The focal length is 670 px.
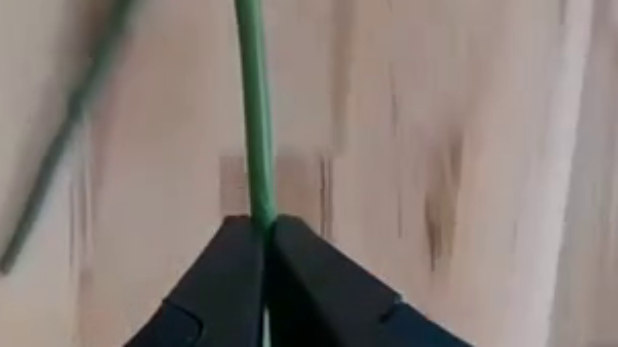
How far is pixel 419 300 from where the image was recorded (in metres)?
0.26

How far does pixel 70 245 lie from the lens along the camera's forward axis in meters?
0.22

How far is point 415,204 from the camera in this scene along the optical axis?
0.25 metres

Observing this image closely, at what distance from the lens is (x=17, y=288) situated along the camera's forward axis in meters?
0.22

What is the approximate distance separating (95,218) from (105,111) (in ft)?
0.12

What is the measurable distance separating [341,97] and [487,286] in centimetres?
9.5

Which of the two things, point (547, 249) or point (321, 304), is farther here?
point (547, 249)

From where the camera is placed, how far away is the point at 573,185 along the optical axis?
266 mm

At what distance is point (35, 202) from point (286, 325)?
153 millimetres

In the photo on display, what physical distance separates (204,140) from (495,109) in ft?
0.34

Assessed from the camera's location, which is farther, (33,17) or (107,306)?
(107,306)

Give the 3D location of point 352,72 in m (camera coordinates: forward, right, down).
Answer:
(0.230, 0.014, -0.034)

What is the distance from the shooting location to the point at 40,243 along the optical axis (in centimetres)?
21.7

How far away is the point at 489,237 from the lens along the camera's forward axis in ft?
0.86

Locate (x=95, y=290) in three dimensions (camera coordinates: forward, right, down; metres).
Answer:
(0.226, -0.075, 0.041)

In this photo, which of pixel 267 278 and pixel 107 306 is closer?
pixel 267 278

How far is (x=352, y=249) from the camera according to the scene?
24.8 cm

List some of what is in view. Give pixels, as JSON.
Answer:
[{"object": "thin green stem", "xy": [247, 31]}]
